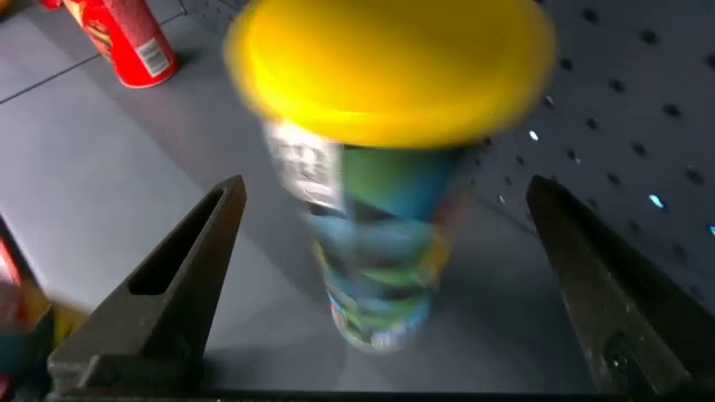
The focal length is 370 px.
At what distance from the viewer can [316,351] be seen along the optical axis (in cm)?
22.6

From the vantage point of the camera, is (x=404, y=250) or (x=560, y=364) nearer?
(x=404, y=250)

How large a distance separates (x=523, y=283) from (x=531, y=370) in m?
0.051

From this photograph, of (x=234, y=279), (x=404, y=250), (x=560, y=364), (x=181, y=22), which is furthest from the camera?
(x=181, y=22)

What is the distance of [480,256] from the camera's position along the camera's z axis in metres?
0.248

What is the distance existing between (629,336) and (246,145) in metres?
0.312

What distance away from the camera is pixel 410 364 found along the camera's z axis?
21.7 cm

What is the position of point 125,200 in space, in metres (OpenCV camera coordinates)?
(-0.194, -0.005, 0.315)

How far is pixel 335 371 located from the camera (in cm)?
21.8

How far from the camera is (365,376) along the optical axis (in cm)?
21.5

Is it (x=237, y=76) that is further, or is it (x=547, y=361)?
(x=237, y=76)

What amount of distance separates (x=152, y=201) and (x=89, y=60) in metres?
0.275

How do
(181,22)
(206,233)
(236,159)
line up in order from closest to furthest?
(206,233), (236,159), (181,22)

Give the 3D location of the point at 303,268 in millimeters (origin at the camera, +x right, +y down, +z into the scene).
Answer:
(-36, 44, 259)

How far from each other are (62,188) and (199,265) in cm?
33.3

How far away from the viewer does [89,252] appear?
0.287 metres

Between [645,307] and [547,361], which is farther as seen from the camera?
[547,361]

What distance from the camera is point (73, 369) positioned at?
0.063 meters

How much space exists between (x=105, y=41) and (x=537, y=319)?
17.17 inches

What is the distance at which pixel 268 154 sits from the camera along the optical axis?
0.324 meters

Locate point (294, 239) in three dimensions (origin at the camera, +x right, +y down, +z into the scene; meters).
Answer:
(-0.044, 0.025, 0.273)

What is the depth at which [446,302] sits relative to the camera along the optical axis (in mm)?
235

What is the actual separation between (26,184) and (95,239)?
0.374ft
